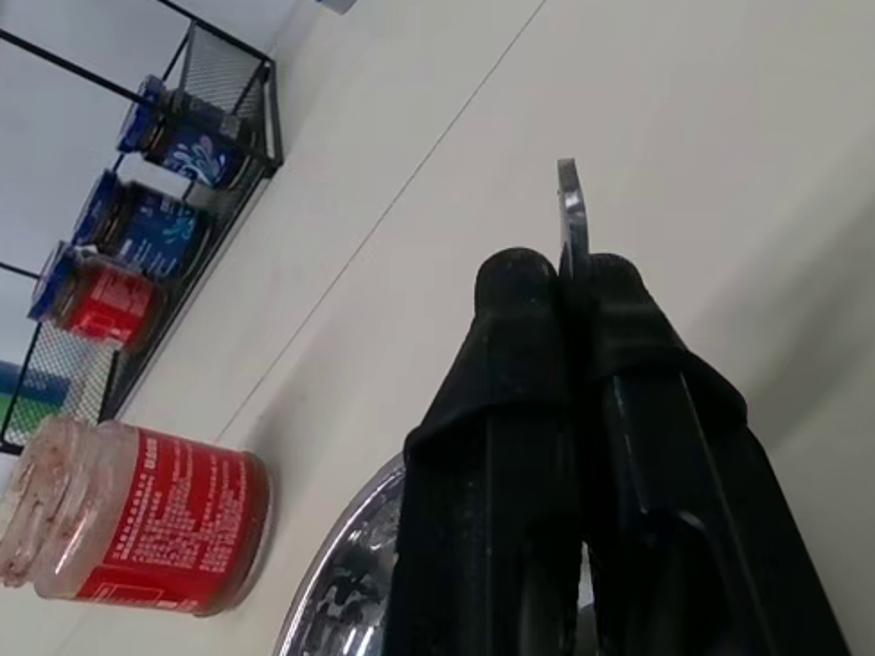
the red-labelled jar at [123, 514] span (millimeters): 84
